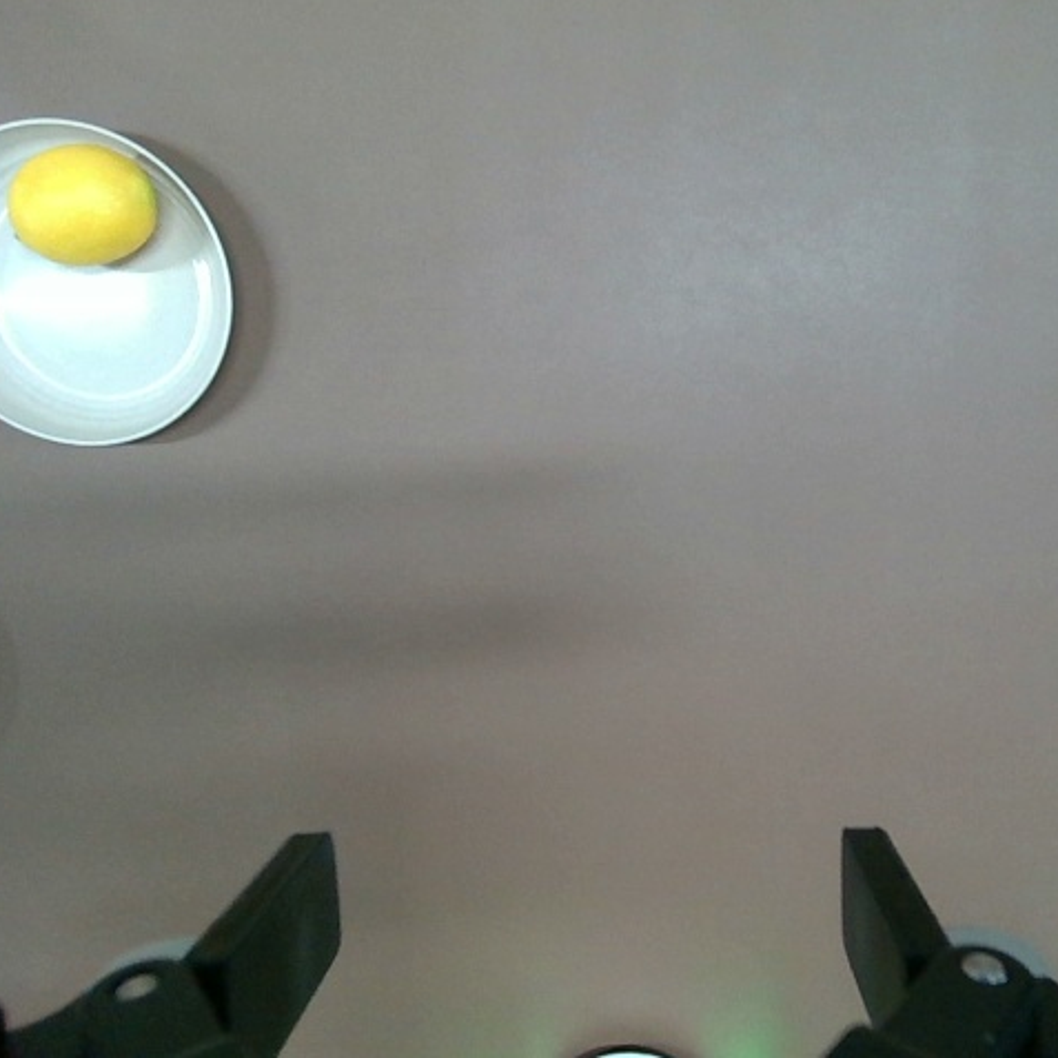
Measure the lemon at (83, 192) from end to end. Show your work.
Physical size ≈ 6.8 cm
Edges: (83, 143), (83, 265)
Apparent size = 265 − 143 = 122 px
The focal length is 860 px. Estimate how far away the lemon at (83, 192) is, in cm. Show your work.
Depth = focal length × physical size ÷ apparent size = 860 × 6.8 ÷ 122 = 47.9 cm
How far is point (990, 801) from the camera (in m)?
0.629
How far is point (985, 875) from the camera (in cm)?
64.0
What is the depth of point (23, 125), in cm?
50.7
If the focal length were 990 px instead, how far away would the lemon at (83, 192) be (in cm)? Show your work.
Depth = focal length × physical size ÷ apparent size = 990 × 6.8 ÷ 122 = 55.2 cm
